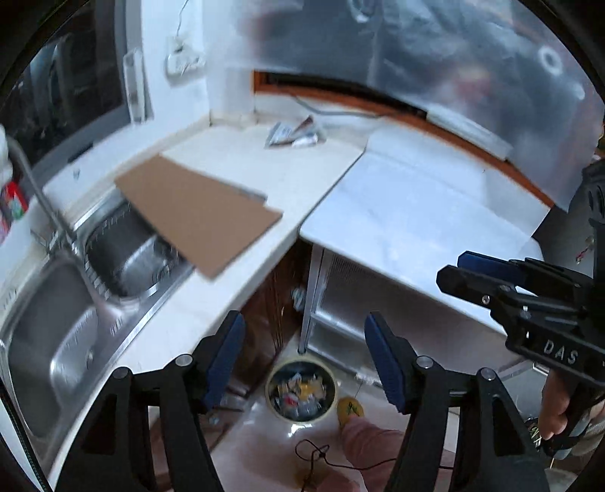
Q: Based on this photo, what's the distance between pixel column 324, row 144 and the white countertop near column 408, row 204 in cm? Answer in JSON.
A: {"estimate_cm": 29.2}
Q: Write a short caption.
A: Kitchen corner seen from a gripper camera
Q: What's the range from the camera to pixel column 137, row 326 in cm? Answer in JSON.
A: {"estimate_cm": 24.8}
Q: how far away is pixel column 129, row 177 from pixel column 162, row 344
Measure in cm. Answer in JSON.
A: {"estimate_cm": 47.5}
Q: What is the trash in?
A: A round bin on the floor
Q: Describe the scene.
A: This is a kitchen corner with white counters, a double metal sink and a flat brown board lying partly over the sink's edge. Clear plastic sheeting hangs on the right, and a round bin with trash in it stands on the floor. Black gripper parts show in the foreground, along with a person's hand, pinkish trousers and a yellow shoe.
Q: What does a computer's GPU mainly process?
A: Graphics
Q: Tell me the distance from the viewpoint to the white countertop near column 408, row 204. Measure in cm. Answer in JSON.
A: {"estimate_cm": 43.9}
